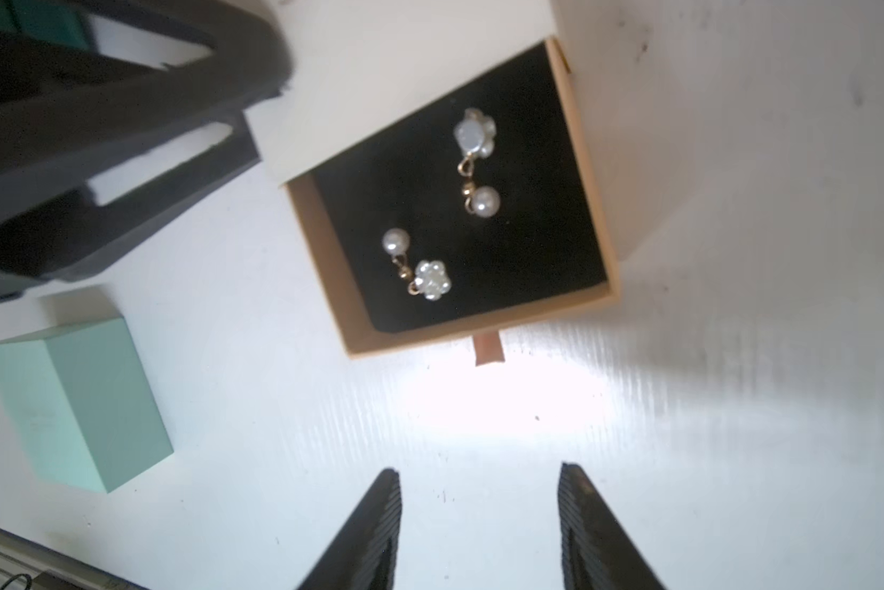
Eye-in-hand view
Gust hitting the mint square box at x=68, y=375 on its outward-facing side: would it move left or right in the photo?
right
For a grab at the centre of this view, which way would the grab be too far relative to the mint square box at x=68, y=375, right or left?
right
